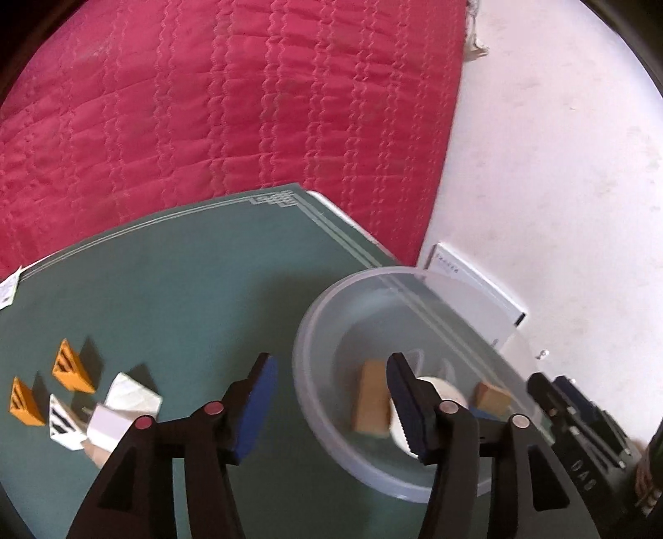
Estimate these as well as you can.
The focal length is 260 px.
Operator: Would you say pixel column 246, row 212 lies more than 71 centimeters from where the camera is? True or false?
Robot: False.
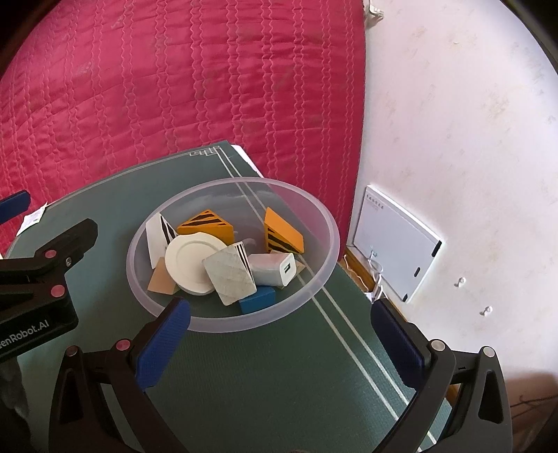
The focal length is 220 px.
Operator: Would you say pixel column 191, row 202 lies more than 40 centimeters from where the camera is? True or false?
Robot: False.
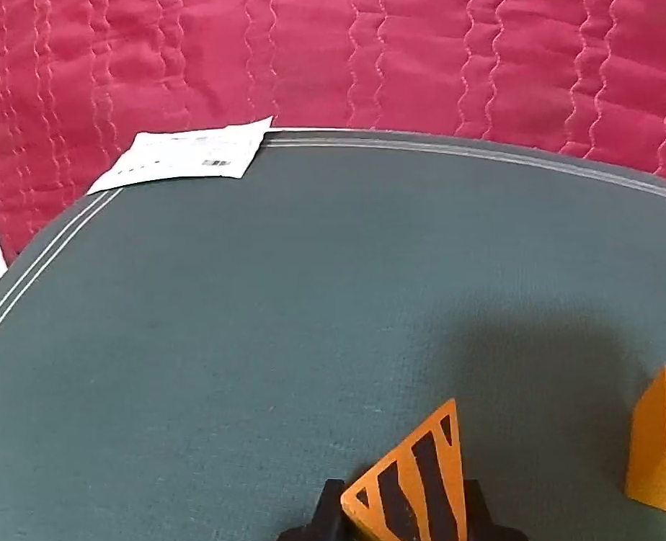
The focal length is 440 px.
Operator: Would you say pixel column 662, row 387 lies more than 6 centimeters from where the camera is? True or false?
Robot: True.
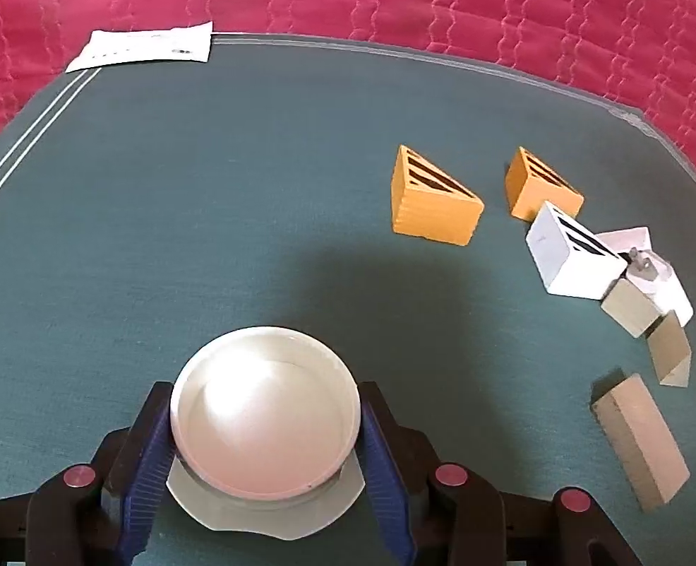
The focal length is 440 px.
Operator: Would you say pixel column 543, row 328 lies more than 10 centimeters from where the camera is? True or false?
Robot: True.
